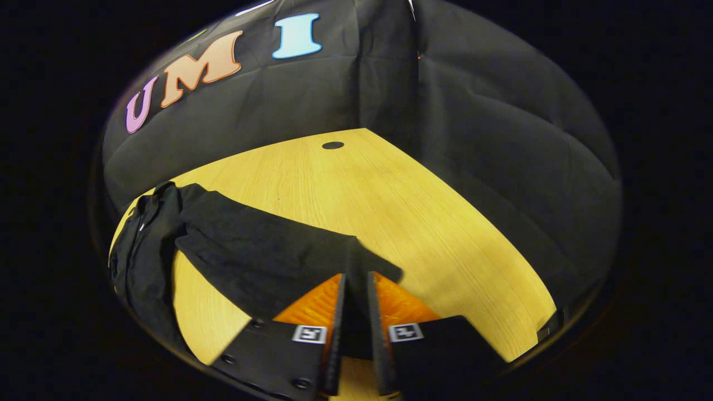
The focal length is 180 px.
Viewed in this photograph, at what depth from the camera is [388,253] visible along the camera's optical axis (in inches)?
7.65

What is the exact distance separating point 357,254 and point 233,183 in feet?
1.133

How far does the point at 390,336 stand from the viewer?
6.1 centimetres

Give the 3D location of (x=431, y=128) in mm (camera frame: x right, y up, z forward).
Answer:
(326, 412, 617)

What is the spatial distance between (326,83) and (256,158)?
1.193 ft

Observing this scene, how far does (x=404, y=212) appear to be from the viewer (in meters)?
0.243

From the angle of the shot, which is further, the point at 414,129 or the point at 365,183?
the point at 414,129

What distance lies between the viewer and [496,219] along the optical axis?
507 millimetres

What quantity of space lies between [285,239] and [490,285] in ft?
0.810

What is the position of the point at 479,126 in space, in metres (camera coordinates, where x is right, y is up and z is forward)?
(0.417, 0.341, 0.421)

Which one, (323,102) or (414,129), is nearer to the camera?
(323,102)

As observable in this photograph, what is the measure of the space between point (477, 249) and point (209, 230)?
1.237 feet

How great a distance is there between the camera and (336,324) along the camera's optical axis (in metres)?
0.077

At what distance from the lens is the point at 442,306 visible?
0.139m

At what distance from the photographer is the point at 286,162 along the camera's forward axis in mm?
396

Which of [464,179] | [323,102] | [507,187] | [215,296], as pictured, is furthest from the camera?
[464,179]

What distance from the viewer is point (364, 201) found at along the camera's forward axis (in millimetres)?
265

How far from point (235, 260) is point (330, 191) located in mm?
186

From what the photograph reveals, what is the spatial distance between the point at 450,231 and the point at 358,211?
0.127 m

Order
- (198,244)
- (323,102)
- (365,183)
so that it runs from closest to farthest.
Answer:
1. (198,244)
2. (365,183)
3. (323,102)

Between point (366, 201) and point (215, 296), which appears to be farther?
point (366, 201)

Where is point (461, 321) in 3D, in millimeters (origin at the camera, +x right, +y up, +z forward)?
(52, -56, 61)

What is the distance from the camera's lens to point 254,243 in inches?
8.00
